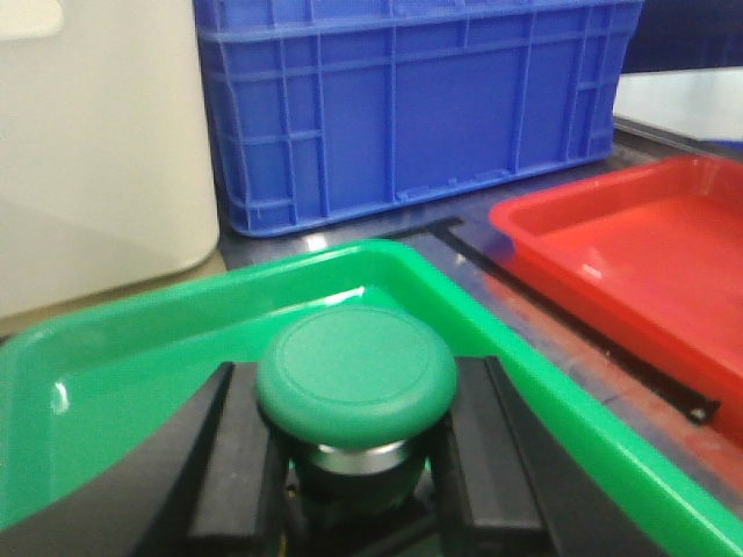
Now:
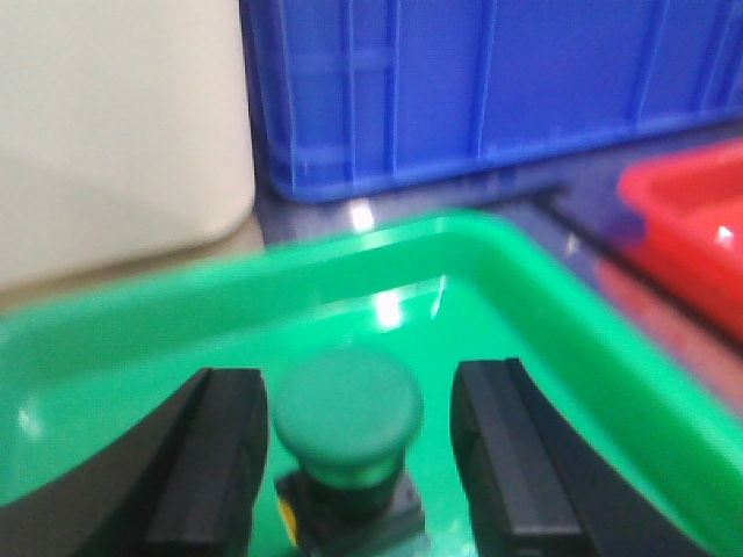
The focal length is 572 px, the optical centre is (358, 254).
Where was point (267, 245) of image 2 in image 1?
[229, 270]
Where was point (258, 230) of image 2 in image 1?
[223, 262]
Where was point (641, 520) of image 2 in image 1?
on the gripper
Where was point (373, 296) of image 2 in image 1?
[312, 301]
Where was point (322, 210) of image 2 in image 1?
[273, 245]
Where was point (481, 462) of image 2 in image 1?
on the gripper
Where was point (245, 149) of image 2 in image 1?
[211, 199]
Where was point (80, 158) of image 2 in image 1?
[88, 210]
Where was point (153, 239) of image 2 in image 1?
[141, 271]
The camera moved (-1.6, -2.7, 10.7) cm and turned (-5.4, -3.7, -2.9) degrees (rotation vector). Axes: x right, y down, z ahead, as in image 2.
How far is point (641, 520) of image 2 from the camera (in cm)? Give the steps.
In image 1: it moves with the camera, so can't triangulate
Depth ≈ 7.2 cm
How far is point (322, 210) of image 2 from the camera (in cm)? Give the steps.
In image 1: (273, 245)
Lens distortion: small
Corrected for the turn = (273, 245) rotated by (5.4, 3.7, 2.9) degrees = (312, 188)
Shift in y = 188 − 210 = -22 px
Pixels from centre = 188 − 254 = -66 px
Depth = (focal length × move down − pixels from centre × move ahead) ÷ shift = (572 × (-2.7) − (-66) × 10.7) ÷ (-22) = (-1544.4 − (-706.2)) ÷ (-22) = -838.2 ÷ (-22) = 38.1 cm
